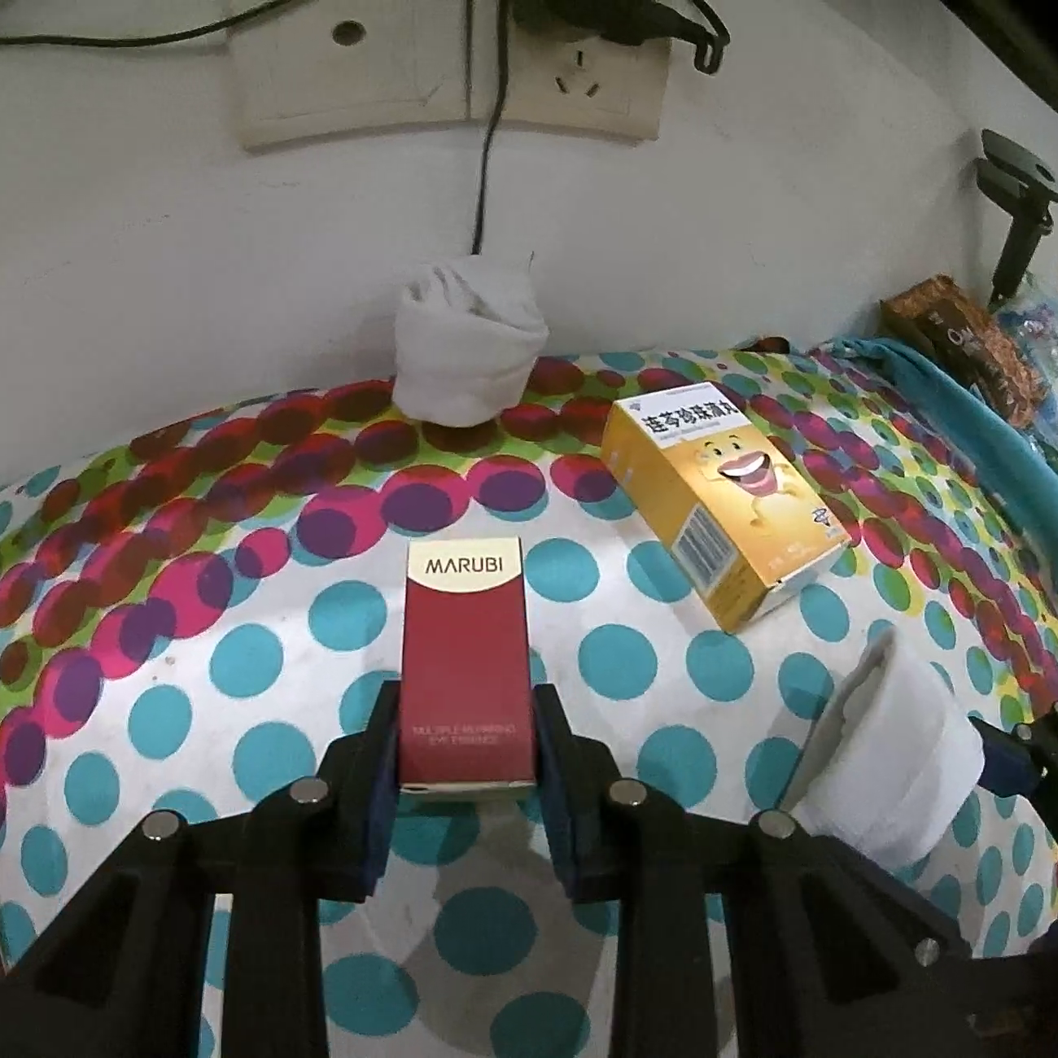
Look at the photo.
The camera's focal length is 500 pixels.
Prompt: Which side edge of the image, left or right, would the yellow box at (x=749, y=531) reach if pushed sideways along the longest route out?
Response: Left.

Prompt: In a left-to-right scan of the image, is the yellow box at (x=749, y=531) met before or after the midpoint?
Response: After.

